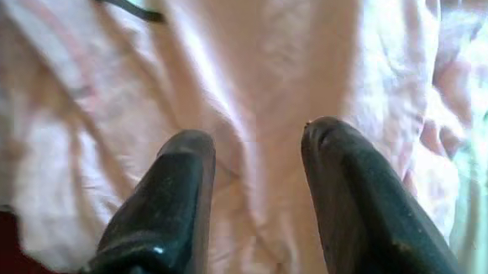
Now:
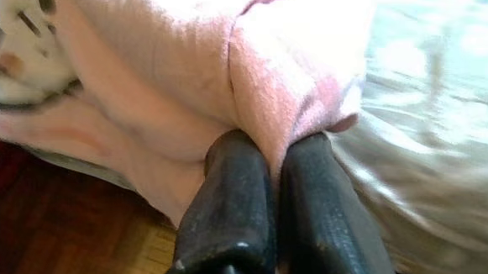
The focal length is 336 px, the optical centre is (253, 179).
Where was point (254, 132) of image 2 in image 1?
moved
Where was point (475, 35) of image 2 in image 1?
out of view
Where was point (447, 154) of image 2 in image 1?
out of view
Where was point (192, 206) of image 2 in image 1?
on the gripper
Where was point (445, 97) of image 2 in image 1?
out of view
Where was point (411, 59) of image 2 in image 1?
out of view
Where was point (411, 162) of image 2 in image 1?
out of view
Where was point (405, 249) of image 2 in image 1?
out of view
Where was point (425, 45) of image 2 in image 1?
out of view
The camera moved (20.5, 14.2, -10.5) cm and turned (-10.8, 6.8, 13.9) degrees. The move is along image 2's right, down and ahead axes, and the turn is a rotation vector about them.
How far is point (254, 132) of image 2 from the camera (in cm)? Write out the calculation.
Same point in image 1: it moved, so can't triangulate
Depth ≈ 7.0 cm
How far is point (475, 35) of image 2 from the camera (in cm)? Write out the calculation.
Same point in image 1: out of view, so can't triangulate
Depth ≈ 34.0 cm
